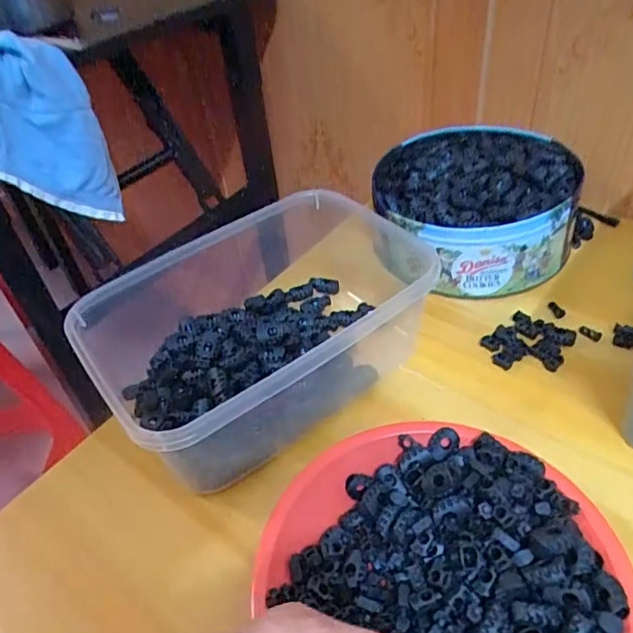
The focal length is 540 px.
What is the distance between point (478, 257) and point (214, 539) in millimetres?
298

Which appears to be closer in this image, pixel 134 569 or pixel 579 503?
pixel 579 503

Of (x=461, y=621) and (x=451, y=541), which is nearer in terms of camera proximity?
(x=461, y=621)

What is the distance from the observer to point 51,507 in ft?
1.22

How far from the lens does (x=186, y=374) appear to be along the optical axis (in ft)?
1.32

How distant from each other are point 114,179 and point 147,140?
8.71 inches

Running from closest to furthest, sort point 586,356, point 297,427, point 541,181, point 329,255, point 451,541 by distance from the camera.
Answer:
point 451,541, point 297,427, point 586,356, point 541,181, point 329,255

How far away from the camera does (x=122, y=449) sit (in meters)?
0.39

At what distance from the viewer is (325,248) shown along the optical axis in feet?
1.82

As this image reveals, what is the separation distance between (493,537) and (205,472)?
0.614 feet

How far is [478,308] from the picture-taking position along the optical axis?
18.35 inches

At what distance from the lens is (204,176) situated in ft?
2.51

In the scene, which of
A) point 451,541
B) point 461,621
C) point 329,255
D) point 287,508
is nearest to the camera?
point 461,621

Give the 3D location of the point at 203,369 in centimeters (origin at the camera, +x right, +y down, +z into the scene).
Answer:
(-8.3, 3.9, 39.8)

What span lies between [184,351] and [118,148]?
1.586 ft

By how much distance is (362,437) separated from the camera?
35.4cm

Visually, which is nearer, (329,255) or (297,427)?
(297,427)

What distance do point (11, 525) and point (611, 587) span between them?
36.9cm

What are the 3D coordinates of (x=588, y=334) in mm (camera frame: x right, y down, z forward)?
(221, 15, 438)

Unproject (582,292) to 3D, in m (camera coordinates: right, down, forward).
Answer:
(0.236, -0.021, 0.478)

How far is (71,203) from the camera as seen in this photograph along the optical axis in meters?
0.48

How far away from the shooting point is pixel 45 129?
17.71 inches

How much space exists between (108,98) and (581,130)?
0.50 meters
